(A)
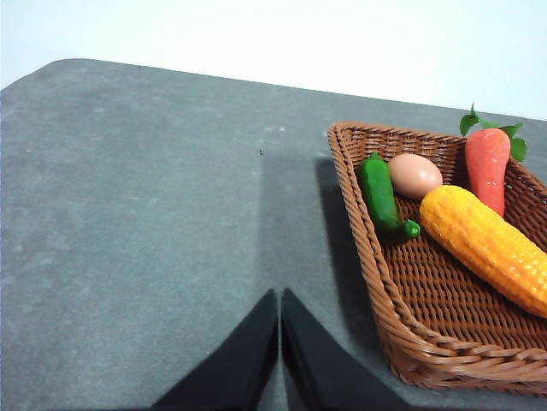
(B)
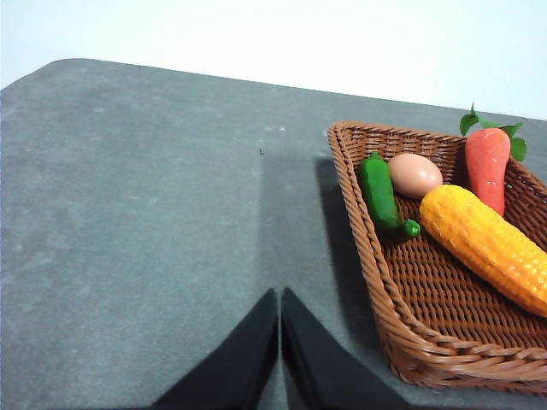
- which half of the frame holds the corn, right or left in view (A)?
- Right
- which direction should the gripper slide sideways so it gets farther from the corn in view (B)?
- Left
